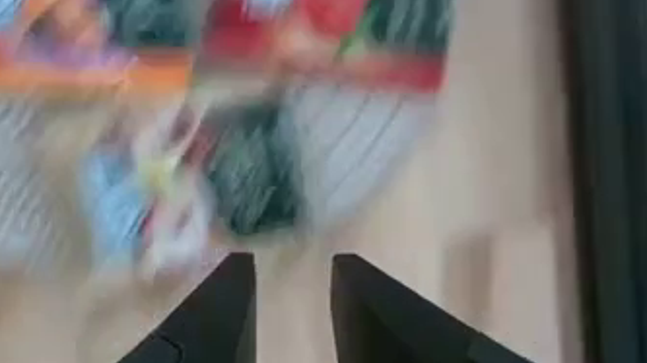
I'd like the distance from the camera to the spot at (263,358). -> 21.7cm
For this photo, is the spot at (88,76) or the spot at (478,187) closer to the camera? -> the spot at (88,76)
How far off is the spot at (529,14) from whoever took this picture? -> 22.5cm
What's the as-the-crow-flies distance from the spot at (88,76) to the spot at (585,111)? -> 16.3cm
